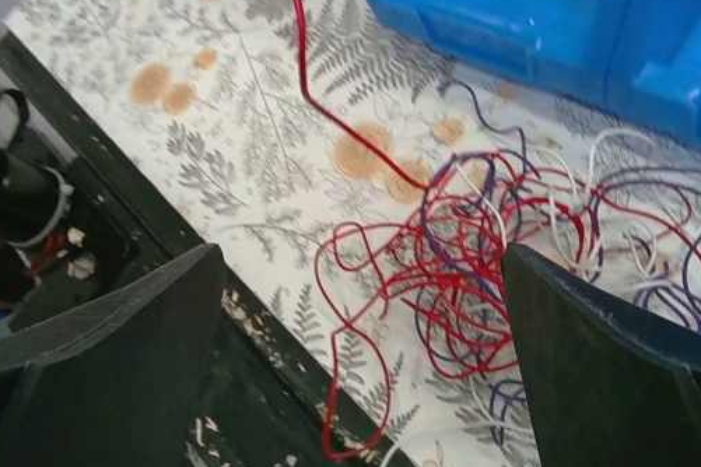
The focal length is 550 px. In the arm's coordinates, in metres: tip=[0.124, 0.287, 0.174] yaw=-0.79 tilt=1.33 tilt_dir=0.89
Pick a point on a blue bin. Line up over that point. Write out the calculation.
Blue bin: at (691, 45)
Going straight down, the gripper lands at: (480, 346)
Offset right in the image ≈ 0.131 m
Offset up in the image ≈ 0.155 m
Image right, in the arm's axes = (cos(yaw), sin(yaw)) = (cos(-0.79), sin(-0.79)) = (0.704, -0.710)
Image up, in the arm's axes = (-sin(yaw), cos(yaw)) = (0.710, 0.704)
Move = offset right × image right + offset up × image up = 0.131 × (0.704, -0.710) + 0.155 × (0.710, 0.704) = (0.202, 0.016) m
Goal = tip + move = (0.124, 0.287) + (0.202, 0.016) = (0.326, 0.303) m
Length of the move = √(0.202² + 0.016²) = 0.203 m
Lined up before moving (within 0.02 m)? 0.203 ≥ 0.02, so no
